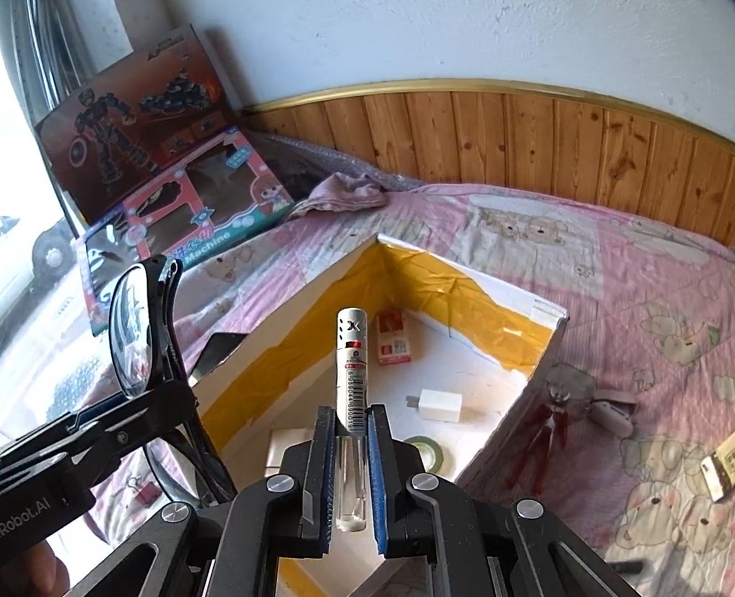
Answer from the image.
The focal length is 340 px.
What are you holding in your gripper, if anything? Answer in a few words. A clear and silver tube
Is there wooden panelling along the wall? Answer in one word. Yes
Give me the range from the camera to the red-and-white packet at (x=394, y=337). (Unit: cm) 40.7
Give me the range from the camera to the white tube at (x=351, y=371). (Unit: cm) 11.8
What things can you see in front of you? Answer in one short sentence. I can see a tube, an open box with yellow tape, a white charger, a small red-and-white packet, a roll of tape, toy boxes and a patterned bedsheet.
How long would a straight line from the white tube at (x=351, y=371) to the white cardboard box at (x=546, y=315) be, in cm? 22.4
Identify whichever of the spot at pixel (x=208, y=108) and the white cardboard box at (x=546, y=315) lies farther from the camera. spot at pixel (x=208, y=108)
